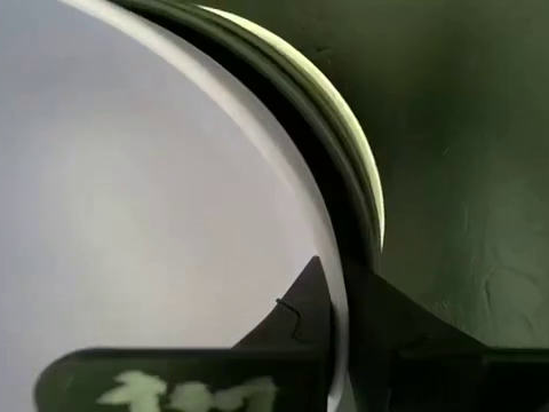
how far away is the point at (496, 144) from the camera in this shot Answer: ~6.4 inches
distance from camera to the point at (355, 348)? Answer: ~3.1 inches
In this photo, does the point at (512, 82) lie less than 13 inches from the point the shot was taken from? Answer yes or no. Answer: yes
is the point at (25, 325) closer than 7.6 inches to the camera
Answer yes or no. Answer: yes
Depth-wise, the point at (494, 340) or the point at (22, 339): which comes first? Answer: the point at (22, 339)
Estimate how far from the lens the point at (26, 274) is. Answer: ~5.7 inches
